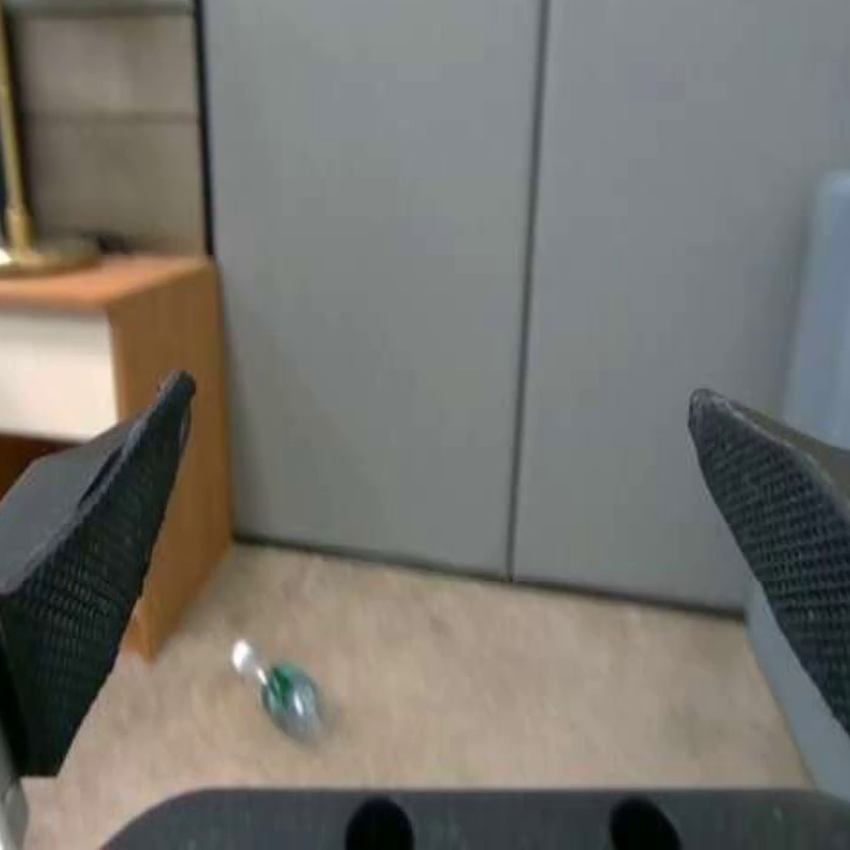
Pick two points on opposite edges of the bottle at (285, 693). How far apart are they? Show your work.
Physical span ≈ 17.0 cm
Opposite edges: (234, 642), (318, 726)
Span in the image = √((318 − 234)² + (726 − 642)²) = 119 px
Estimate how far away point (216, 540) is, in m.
1.077
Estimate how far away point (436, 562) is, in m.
1.071
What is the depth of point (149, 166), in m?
1.005
